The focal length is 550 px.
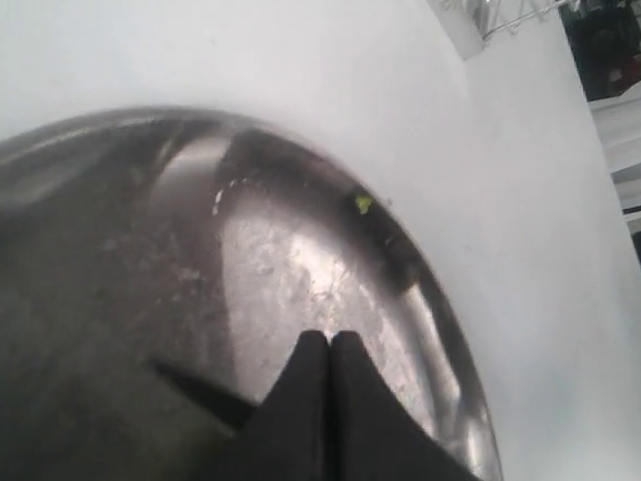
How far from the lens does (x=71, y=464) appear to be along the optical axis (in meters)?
0.125

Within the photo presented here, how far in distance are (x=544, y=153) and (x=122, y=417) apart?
1.466 ft

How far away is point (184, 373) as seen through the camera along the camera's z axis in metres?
0.152

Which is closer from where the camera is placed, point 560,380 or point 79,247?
point 79,247

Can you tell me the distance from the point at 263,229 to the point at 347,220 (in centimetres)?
4.2

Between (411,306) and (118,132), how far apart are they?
0.469 ft

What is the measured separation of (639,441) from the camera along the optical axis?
482 millimetres

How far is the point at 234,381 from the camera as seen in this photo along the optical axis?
6.49 inches

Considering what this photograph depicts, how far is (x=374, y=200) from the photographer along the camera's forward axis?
0.741ft

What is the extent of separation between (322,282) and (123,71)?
99mm

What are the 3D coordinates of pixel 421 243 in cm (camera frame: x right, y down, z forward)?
(5.1, 0.2, 27.3)

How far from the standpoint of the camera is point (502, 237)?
1.176 feet

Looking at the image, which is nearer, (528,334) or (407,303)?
(407,303)

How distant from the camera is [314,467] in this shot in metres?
0.070

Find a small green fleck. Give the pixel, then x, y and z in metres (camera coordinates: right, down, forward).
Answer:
[360,203], at (0.016, -0.015, 0.221)

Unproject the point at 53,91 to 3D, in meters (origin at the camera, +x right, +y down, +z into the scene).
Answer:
(-0.069, -0.039, 0.142)

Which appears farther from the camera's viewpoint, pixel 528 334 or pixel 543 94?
pixel 543 94

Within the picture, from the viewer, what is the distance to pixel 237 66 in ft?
0.651
